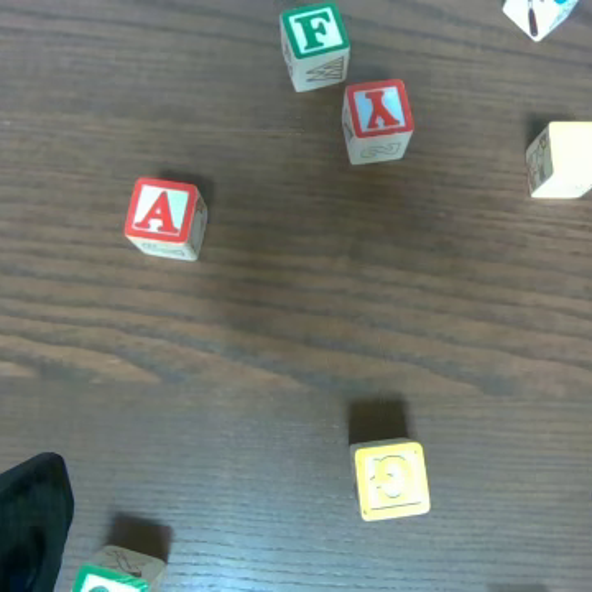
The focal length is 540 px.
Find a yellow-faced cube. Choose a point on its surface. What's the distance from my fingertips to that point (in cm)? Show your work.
Where the fingertips would meet: at (323, 485), depth: about 9.5 cm
Yellow-faced cube: at (385, 461), depth: about 23.2 cm
Forward = object depth - fingertip depth = 23.2 - 9.5 = 13.7 cm
Right of the fingertips: about 2.6 cm
Down from the fingertips: about 3.8 cm
Distance = sqrt(forward^2 + right^2 + down^2) = sqrt(13.7^2 + 2.6^2 + 3.8^2) = 14.5 cm
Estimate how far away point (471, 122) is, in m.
0.30
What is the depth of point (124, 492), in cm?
25.3
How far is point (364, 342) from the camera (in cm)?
27.3
